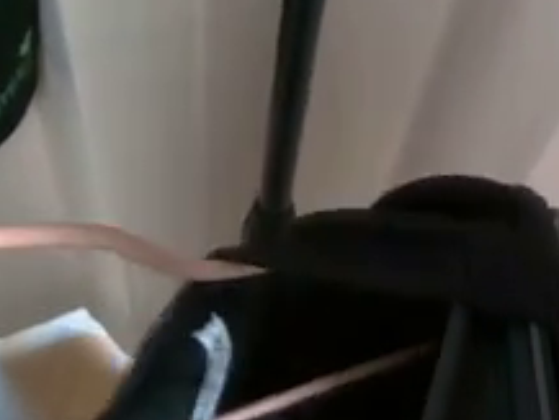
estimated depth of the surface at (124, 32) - 76.5 cm
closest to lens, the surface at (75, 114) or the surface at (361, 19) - The surface at (361, 19)
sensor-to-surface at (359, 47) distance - 74.4 cm
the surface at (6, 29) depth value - 69.1 cm
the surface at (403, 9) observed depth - 70.4 cm
